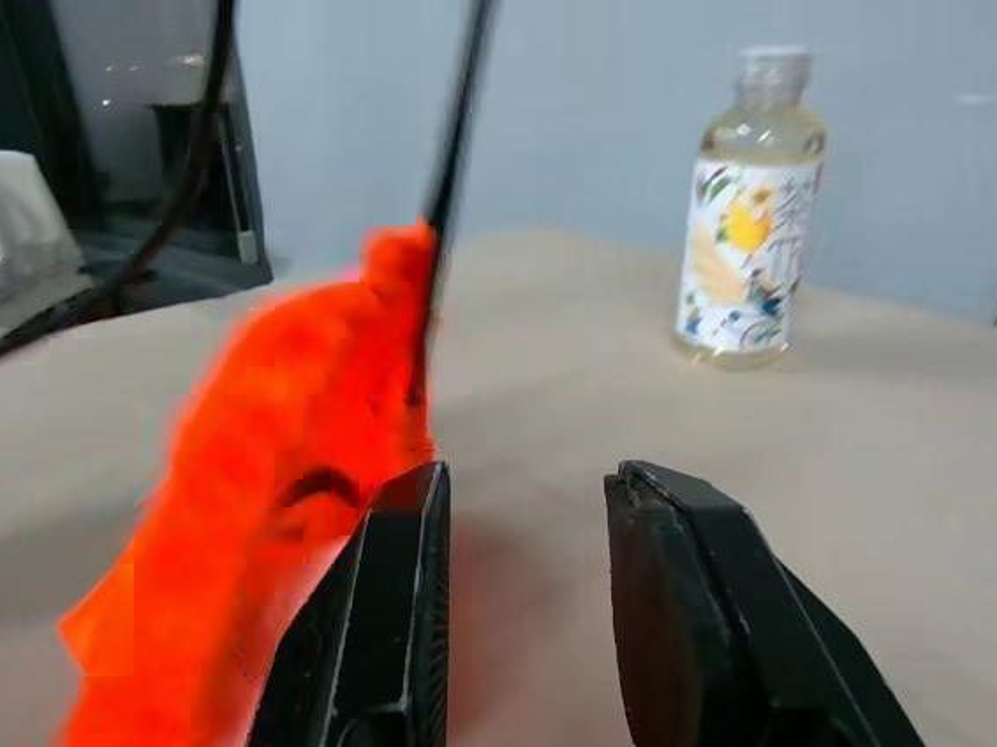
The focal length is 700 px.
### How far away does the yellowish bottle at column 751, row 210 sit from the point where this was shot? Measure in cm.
Approx. 37.3 centimeters

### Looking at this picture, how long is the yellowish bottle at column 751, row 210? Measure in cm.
Approx. 17.3 centimeters

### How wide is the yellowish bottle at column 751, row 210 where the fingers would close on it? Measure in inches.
Approx. 2.5 inches

